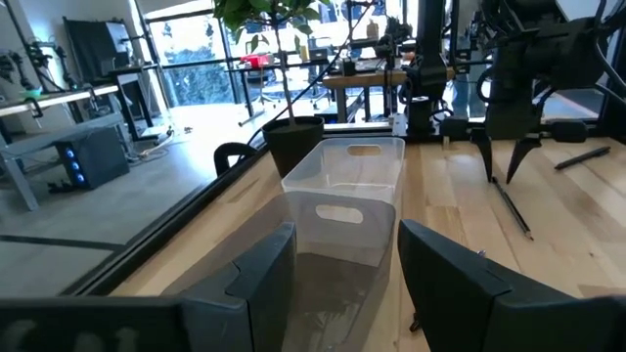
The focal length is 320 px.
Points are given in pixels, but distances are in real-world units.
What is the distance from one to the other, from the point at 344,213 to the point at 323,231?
0.04 m

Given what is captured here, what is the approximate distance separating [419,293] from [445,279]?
0.02m

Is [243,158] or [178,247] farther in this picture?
[243,158]

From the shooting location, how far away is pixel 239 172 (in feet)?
2.15

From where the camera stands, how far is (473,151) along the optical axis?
2.113 ft

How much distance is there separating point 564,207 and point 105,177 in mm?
3339

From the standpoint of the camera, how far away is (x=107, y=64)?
3.65 m

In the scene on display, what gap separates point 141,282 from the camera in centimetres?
38.0

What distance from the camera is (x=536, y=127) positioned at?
446mm

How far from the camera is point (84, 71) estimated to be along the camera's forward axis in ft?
11.30

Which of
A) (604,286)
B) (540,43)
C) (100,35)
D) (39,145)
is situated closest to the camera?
(604,286)

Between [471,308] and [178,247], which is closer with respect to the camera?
[471,308]

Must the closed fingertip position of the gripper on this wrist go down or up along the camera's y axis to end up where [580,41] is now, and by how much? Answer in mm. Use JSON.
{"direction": "up", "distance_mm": 174}

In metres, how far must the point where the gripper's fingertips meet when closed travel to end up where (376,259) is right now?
0.27

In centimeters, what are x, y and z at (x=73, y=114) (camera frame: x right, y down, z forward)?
(-233.7, -61.9, 302.2)

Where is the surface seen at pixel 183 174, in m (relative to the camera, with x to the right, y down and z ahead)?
(-1.203, -0.041, 2.864)

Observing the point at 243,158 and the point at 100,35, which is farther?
the point at 100,35

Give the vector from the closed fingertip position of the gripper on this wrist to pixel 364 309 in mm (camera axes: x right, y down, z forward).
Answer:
(36, 106, 194)

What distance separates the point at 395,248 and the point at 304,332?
0.15 meters

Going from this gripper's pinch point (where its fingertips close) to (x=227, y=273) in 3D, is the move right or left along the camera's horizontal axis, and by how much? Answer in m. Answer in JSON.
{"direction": "left", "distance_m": 0.029}

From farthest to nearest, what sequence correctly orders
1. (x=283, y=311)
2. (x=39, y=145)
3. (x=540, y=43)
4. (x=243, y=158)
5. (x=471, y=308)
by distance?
(x=39, y=145)
(x=243, y=158)
(x=540, y=43)
(x=283, y=311)
(x=471, y=308)

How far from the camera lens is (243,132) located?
143.86 inches

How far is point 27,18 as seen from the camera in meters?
3.04

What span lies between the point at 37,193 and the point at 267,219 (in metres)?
3.53

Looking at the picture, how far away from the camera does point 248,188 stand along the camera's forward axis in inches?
23.49

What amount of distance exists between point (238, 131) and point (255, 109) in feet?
2.48

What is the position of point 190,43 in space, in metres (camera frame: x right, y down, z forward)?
(-1.596, -1.720, 3.991)
